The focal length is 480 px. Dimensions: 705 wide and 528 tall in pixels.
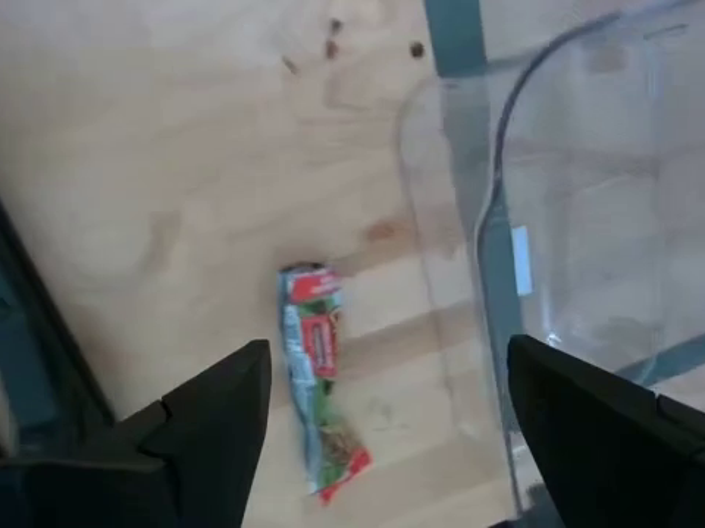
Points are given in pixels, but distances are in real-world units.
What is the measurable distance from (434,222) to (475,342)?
82 mm

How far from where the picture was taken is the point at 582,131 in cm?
25.5

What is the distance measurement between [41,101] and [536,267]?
0.26 meters

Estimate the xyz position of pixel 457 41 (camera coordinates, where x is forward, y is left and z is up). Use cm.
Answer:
(22.4, -4.9, 10.4)

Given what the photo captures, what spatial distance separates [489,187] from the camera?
9.95 inches

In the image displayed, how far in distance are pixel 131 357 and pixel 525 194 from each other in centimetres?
22.3

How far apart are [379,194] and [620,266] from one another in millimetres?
163

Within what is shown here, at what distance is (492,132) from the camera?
0.24m

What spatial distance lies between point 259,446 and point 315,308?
13.2 centimetres

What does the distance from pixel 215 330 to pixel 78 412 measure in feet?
0.23

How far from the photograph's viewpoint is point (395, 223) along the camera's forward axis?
24.6cm

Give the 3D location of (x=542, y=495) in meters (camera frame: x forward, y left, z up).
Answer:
(0.344, -0.138, -0.168)

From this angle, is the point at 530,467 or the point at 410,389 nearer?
the point at 410,389

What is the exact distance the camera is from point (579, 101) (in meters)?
0.25

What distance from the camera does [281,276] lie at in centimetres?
23.0

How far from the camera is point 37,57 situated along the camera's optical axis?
0.606 ft

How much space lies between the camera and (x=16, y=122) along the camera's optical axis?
190mm

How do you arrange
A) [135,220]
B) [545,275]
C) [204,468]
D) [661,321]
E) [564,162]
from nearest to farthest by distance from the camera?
[204,468] < [135,220] < [564,162] < [545,275] < [661,321]

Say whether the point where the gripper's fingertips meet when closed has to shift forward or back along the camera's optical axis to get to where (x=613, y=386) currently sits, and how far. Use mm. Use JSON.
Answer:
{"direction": "back", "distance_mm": 32}

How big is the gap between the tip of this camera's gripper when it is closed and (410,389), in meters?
0.18

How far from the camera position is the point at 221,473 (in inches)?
2.91

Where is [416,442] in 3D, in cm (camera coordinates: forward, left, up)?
(29.9, -4.0, -11.3)

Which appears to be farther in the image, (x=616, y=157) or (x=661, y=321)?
(x=661, y=321)

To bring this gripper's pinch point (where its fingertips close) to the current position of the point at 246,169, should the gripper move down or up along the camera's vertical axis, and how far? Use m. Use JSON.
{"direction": "up", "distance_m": 0.064}

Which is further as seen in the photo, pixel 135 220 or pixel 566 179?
pixel 566 179

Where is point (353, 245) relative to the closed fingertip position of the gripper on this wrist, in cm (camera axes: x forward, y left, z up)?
(13.5, 0.7, 2.9)

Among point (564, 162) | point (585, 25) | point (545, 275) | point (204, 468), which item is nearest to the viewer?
point (204, 468)
